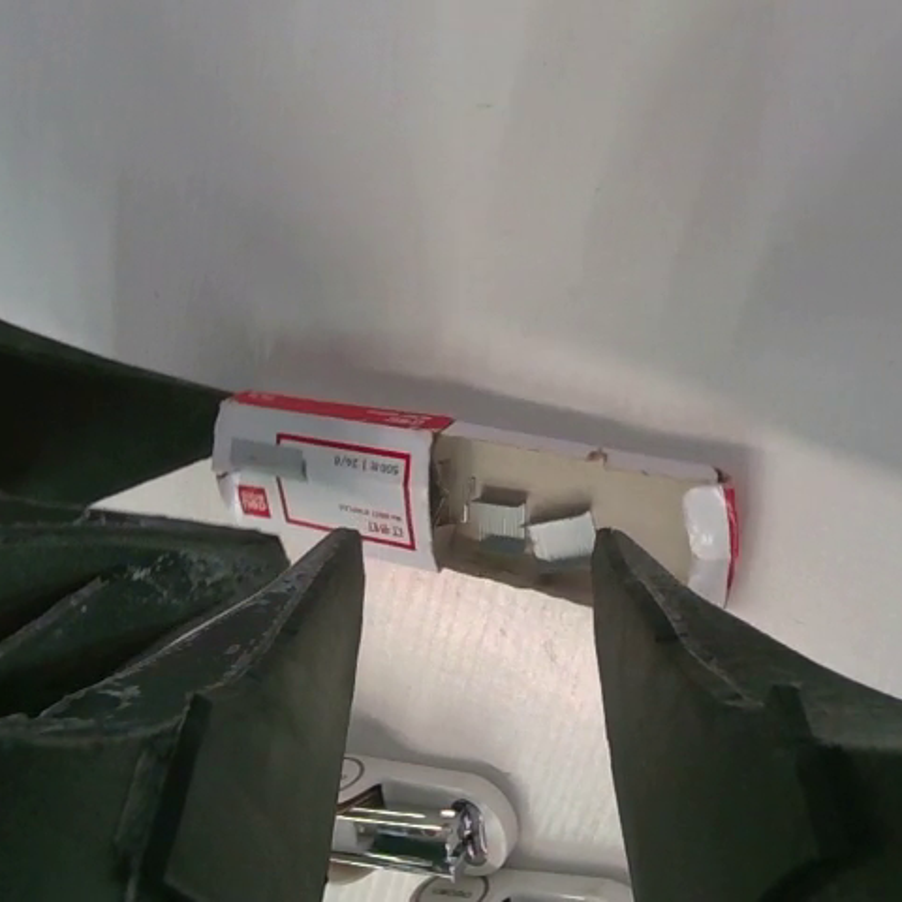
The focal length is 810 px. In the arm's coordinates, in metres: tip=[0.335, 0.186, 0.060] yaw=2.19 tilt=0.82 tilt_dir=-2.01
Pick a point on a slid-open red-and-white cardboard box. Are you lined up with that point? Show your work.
Slid-open red-and-white cardboard box: at (476, 498)
Where the gripper would land, going straight down: (571, 488)
Gap right in the picture: about -0.024 m
Gap up in the picture: about -0.005 m
Picture right, in the arm's axes = (cos(yaw), sin(yaw)) = (cos(2.19), sin(2.19)) = (-0.580, 0.814)
Picture up, in the arm's axes = (-sin(yaw), cos(yaw)) = (-0.814, -0.580)
Move = gap right * picture right + gap up * picture up = -0.024 * (-0.580, 0.814) + (-0.005) * (-0.814, -0.580) = (0.018, -0.017) m
New position = tip + move = (0.335, 0.186) + (0.018, -0.017) = (0.353, 0.169) m
Distance to move = sqrt(0.018^2 + (-0.017)^2) = 0.025 m
Lined up (within 0.02 m)? 0.025 >= 0.02, so no
